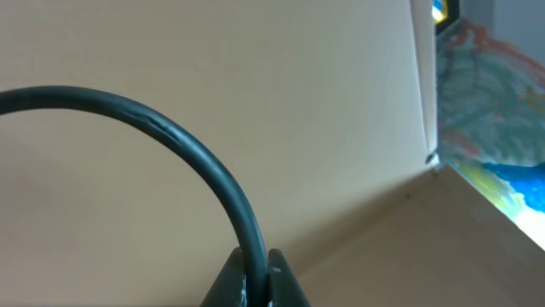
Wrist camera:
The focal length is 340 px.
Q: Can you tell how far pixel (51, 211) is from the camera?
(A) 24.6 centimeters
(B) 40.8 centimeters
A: (B)
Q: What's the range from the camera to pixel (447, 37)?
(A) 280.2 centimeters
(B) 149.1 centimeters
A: (A)
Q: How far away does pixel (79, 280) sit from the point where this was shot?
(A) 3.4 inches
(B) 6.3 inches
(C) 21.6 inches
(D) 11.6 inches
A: (C)
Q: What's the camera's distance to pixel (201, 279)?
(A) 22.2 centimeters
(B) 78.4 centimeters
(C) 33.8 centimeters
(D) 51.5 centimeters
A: (B)
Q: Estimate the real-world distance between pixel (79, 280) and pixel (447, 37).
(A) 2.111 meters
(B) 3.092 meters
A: (B)
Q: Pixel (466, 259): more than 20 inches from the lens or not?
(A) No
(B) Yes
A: (B)
